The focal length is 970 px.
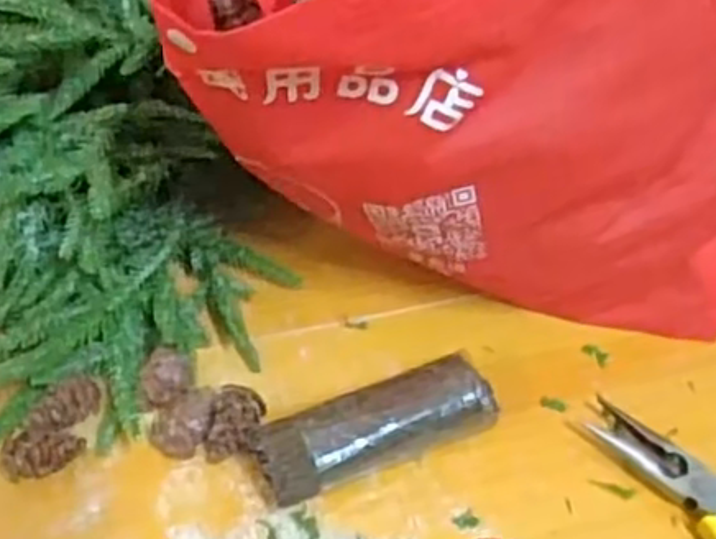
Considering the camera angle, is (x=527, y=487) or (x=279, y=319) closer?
(x=527, y=487)

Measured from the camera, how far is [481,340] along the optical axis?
0.495 m

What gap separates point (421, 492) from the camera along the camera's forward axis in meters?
0.444

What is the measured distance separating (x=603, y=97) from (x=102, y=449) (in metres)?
0.276

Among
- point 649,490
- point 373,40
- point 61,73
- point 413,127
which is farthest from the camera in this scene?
point 61,73

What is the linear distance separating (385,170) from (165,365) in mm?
137

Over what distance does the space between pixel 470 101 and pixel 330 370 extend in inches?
6.61

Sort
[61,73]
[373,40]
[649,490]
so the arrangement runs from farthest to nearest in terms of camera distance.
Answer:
[61,73] > [649,490] > [373,40]

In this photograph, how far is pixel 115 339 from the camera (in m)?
0.455

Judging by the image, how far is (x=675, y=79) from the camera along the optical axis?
0.437 metres

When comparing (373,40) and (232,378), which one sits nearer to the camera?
(373,40)

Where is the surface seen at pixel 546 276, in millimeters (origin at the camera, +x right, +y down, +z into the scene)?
(89, 3, 464)

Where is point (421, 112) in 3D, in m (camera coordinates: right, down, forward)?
(0.025, -0.061, 0.380)

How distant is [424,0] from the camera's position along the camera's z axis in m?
0.329

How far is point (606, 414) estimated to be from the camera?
1.535 ft

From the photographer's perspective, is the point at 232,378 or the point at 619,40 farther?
the point at 232,378

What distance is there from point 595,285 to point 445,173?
0.118 meters

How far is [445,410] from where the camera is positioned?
439mm

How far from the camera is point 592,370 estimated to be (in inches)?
19.22

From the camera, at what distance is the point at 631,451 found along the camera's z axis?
0.454m

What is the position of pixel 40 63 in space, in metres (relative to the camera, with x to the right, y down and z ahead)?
(-0.161, -0.104, 0.486)

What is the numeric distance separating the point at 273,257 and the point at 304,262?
0.017m

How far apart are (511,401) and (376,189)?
132mm
